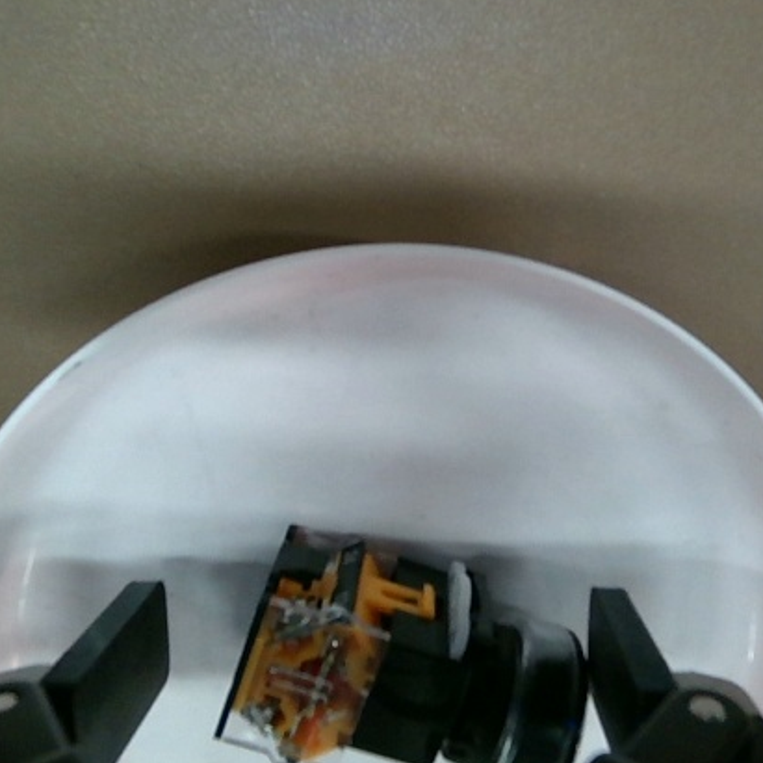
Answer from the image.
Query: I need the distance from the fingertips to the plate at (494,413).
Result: Roughly 53 millimetres.
